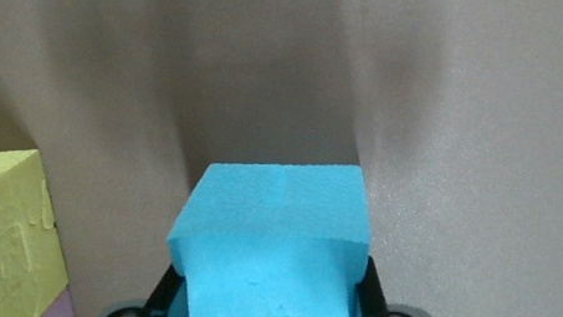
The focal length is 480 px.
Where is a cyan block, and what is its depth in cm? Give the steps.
Location: (269, 239)
Edge pixels: (188, 285), (354, 285)
Apparent size = 354 - 188 = 166 px
True size ≈ 4.7 cm
Depth = focal length × true size / apparent size = 480 × 4.7 / 166 = 13.6 cm
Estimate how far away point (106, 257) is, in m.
0.206
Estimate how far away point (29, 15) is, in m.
0.177
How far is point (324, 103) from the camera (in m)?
0.179
